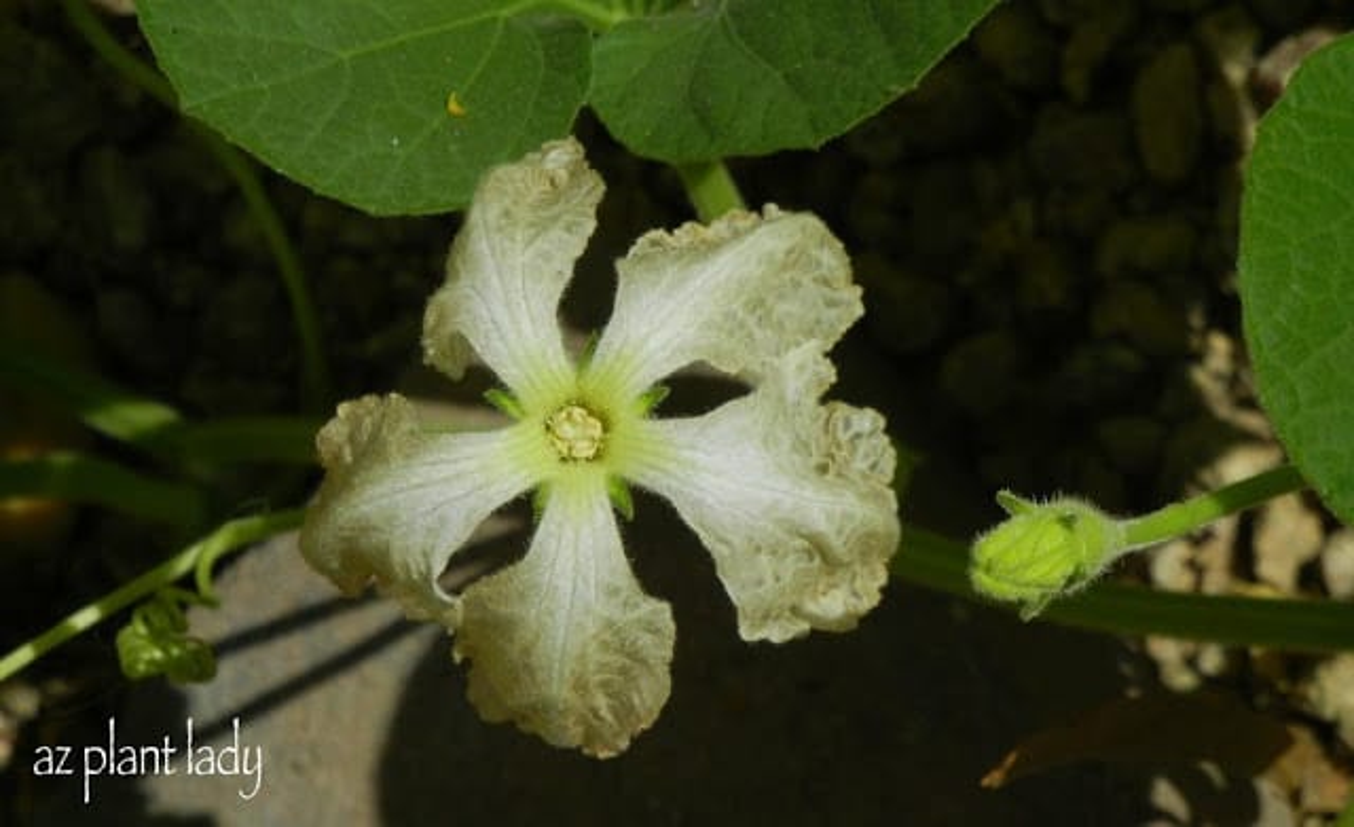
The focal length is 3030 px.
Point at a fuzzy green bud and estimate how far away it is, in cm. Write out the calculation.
Pixel: (1044, 550)
Endpoints: (970, 576), (1122, 525)
Size in pixels = sqrt((1122 - 970)^2 + (576 - 525)^2) = 160 px
Physical size ≈ 2.2 cm
Distance from the camera = focal length * physical size / size in pixels = 3030 * 2.2 / 160 = 41.7 cm
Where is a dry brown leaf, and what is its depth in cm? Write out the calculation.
Pixel: (1154, 737)
Endpoints: (982, 779), (1283, 726)
Size in pixels = sqrt((1283 - 982)^2 + (779 - 726)^2) = 306 px
Physical size ≈ 5.4 cm
Distance from the camera = focal length * physical size / size in pixels = 3030 * 5.4 / 306 = 53.5 cm
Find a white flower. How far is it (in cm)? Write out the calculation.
Pixel: (601, 440)
Endpoints: (343, 589), (855, 297)
Size in pixels = sqrt((855 - 343)^2 + (589 - 297)^2) = 589 px
Physical size ≈ 8.4 cm
Distance from the camera = focal length * physical size / size in pixels = 3030 * 8.4 / 589 = 43.2 cm
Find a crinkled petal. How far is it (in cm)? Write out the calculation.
Pixel: (783, 498)
Endpoints: (733, 400), (851, 627)
Size in pixels = sqrt((851 - 733)^2 + (627 - 400)^2) = 256 px
Physical size ≈ 3.6 cm
Distance from the camera = focal length * physical size / size in pixels = 3030 * 3.6 / 256 = 42.6 cm
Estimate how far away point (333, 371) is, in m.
0.631
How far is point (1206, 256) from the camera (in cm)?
59.8
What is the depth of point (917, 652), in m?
0.561
